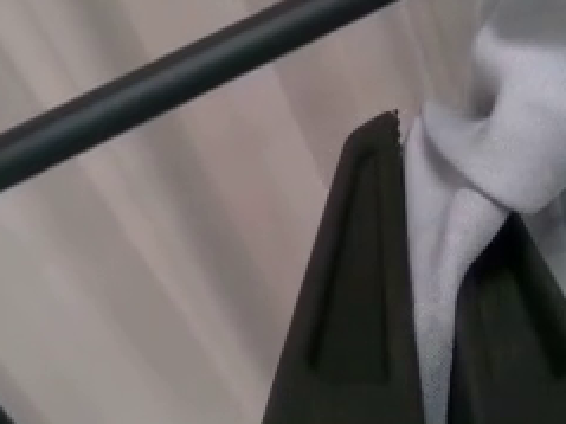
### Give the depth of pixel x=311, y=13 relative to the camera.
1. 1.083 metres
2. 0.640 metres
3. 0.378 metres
3

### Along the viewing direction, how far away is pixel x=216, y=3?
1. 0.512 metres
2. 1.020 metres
2

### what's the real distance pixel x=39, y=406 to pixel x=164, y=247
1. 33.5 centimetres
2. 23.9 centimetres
1

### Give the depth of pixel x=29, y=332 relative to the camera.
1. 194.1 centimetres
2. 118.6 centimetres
2

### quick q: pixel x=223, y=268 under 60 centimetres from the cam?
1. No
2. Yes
1

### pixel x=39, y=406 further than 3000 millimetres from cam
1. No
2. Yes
1

